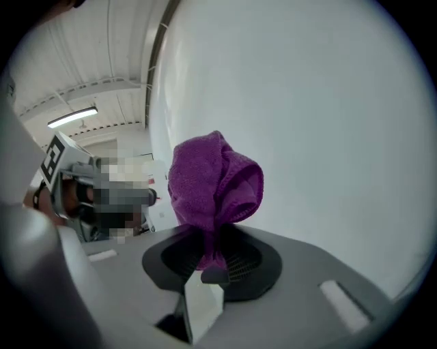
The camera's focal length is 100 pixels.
Distance of the cloth seen at (214, 185) relative to the spot at pixel (291, 198)?

~168 millimeters

Can you tell me whether the cloth seen at (214, 185) or the spot at pixel (291, 198) is closer to the camera?

the cloth seen at (214, 185)

Is the camera more than 100 millimeters away from the spot at pixel (268, 203)? Reply YES or NO.

YES

What depth would a depth sensor at the camera report for the spot at pixel (185, 80)?

~379 millimeters

From the camera, how far is the spot at pixel (156, 227)?

~1081 millimeters

